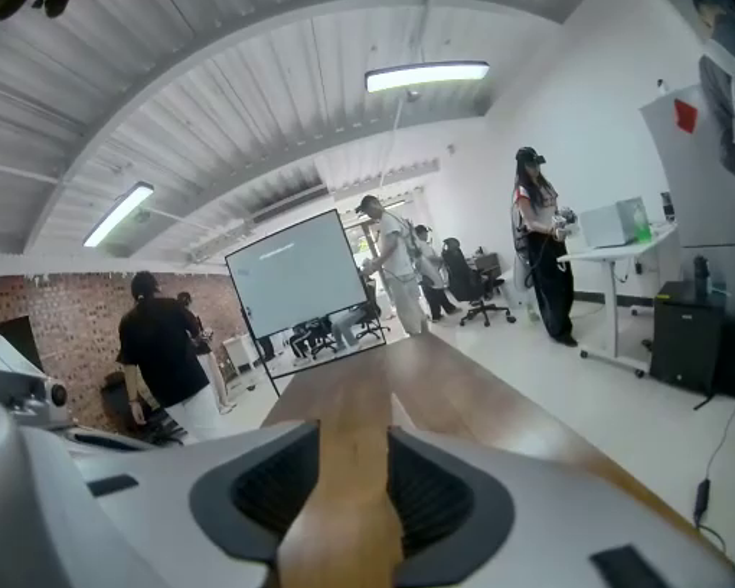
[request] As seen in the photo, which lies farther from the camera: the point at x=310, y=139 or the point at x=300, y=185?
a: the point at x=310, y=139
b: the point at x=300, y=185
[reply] b
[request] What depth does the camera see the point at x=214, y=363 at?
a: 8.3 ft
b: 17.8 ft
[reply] a
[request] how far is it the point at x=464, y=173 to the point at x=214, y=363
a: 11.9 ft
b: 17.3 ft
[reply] b
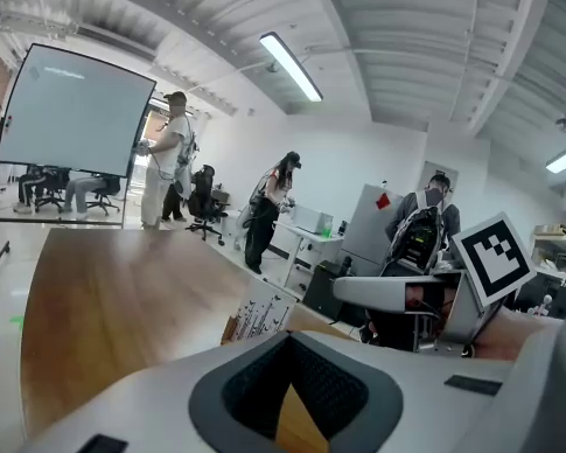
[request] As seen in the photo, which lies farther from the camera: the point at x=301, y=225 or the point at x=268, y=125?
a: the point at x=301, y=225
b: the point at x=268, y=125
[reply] b
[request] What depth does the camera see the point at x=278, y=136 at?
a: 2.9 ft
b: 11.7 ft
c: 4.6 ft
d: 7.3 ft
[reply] b
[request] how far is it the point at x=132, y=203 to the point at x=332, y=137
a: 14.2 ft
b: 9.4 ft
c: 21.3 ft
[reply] a
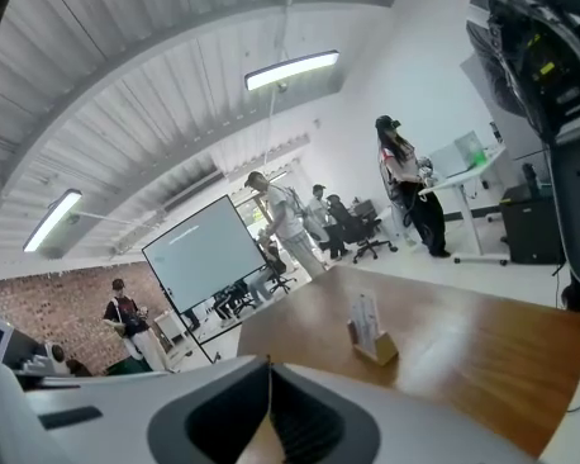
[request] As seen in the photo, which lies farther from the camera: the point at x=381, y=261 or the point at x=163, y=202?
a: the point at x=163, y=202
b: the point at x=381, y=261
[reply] a
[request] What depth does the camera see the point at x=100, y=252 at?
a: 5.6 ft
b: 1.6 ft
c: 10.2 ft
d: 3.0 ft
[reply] c
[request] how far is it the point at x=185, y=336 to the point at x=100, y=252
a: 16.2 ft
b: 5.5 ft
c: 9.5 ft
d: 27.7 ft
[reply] c
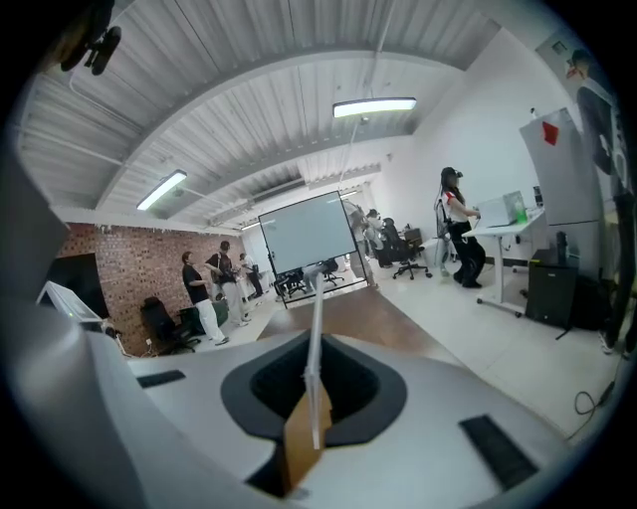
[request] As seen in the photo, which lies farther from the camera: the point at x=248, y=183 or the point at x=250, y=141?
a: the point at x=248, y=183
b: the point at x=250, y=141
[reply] a
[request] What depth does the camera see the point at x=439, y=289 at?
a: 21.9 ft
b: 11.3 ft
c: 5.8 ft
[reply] c
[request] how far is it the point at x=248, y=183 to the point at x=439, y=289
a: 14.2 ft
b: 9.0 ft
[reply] a
